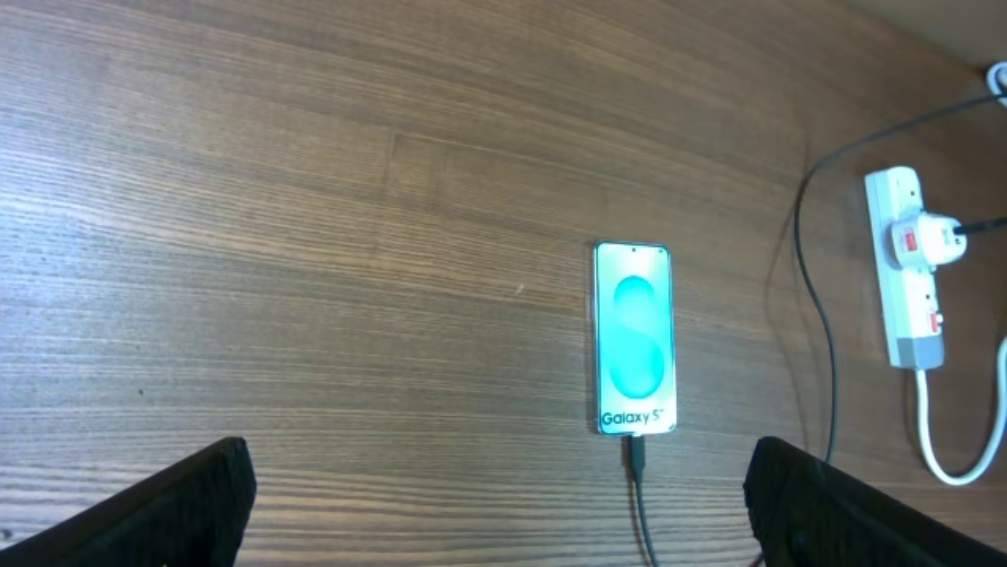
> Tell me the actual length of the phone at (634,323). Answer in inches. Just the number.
5.7
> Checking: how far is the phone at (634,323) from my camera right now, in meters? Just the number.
0.393
